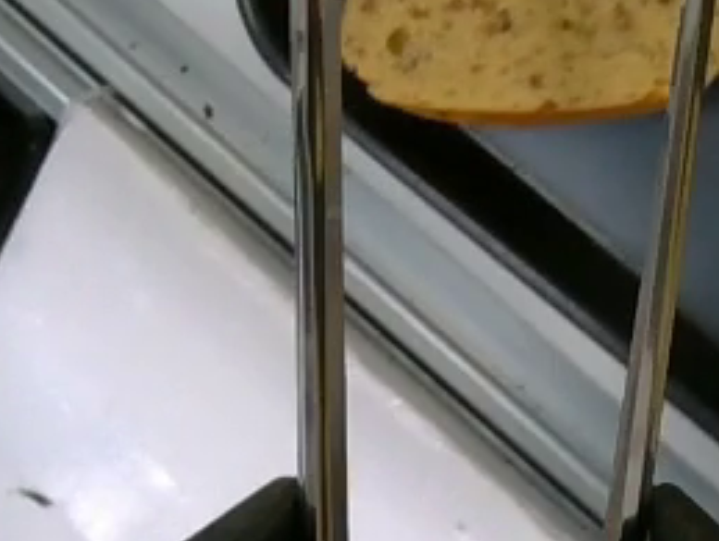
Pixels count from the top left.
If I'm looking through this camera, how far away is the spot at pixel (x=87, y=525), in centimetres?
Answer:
42.8
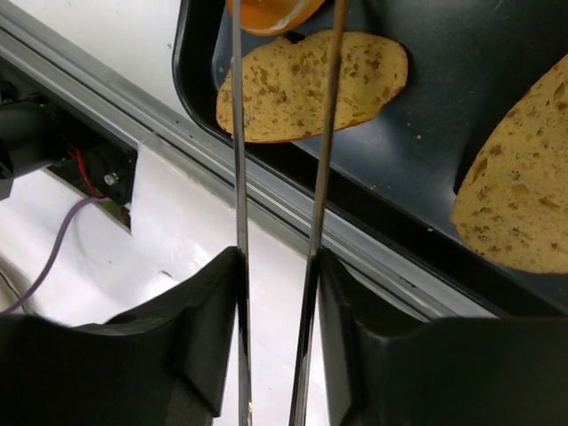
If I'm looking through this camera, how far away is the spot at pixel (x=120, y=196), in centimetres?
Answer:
34.9
